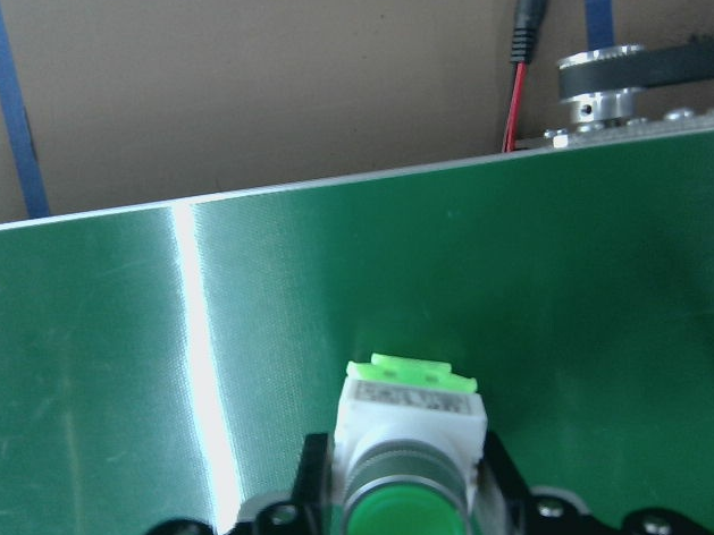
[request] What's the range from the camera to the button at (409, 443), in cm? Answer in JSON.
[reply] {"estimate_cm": 13}
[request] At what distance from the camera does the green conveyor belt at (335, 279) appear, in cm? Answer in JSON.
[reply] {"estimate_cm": 16}
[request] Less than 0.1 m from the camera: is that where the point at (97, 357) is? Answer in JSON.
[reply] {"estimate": false}
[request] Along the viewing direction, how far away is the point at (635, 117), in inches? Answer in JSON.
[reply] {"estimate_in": 7}
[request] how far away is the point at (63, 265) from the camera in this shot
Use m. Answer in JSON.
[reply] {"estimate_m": 0.17}
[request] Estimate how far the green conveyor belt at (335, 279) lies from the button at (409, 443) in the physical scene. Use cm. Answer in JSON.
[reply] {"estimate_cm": 5}
